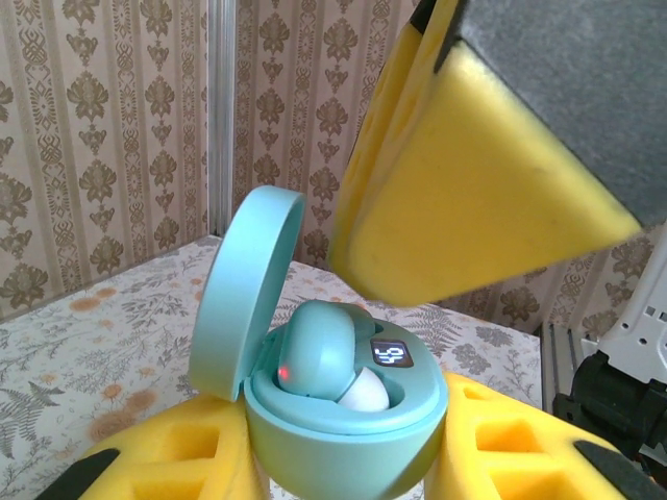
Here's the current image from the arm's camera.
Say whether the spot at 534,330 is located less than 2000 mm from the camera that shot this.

Yes

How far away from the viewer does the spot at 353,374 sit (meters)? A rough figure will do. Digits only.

0.08

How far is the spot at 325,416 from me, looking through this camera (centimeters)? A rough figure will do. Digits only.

7

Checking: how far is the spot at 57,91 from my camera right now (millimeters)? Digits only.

583

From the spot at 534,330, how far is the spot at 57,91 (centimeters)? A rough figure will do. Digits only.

88

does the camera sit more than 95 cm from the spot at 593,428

No

